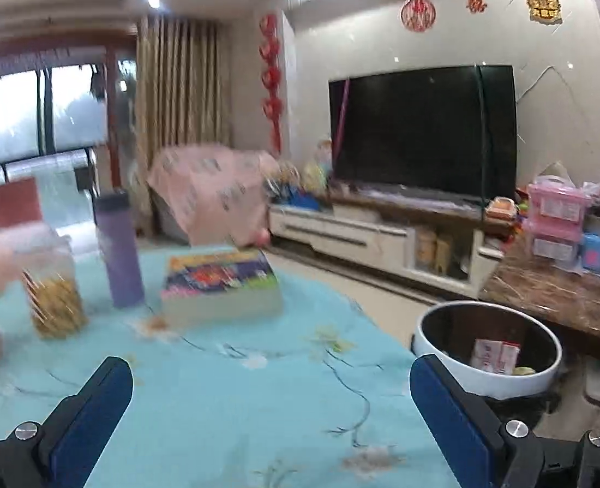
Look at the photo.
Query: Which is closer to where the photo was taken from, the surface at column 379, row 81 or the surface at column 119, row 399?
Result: surface at column 119, row 399
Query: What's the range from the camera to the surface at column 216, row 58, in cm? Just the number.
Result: 292.0
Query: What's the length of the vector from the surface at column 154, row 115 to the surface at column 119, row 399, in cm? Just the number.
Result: 306.6
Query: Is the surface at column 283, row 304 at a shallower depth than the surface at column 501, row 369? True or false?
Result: false
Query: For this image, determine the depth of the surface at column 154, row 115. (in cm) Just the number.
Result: 264.1
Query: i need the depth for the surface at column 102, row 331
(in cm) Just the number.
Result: 45.6
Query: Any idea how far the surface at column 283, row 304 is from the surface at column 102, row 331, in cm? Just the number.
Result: 29.5
